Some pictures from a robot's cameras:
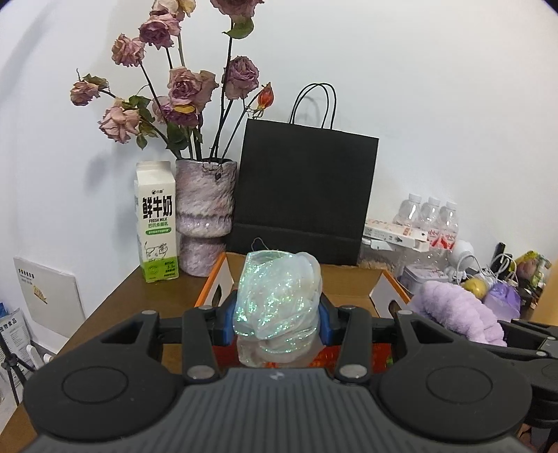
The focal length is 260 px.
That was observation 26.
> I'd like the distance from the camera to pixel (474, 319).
12.0 cm.
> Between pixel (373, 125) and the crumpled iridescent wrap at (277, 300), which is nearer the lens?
The crumpled iridescent wrap at (277, 300).
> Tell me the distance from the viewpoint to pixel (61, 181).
57.1 cm.
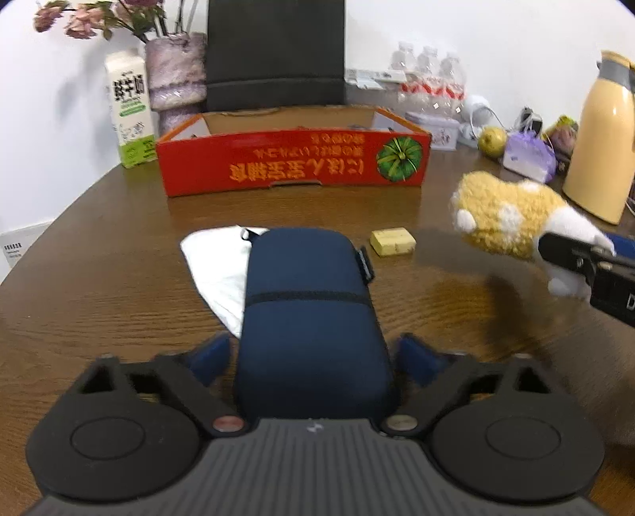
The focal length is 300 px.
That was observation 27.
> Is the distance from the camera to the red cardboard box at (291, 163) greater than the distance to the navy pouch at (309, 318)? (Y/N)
Y.
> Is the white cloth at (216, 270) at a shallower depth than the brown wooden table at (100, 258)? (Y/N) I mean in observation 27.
Y.
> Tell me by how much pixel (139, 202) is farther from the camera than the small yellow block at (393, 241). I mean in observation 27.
9.7 cm.
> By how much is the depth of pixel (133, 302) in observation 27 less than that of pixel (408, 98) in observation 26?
32.5 cm.
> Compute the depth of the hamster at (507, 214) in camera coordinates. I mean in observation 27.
16.1 cm.
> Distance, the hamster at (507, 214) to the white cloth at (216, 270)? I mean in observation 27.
19.6 cm.
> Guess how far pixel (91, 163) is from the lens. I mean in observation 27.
57.4 cm.
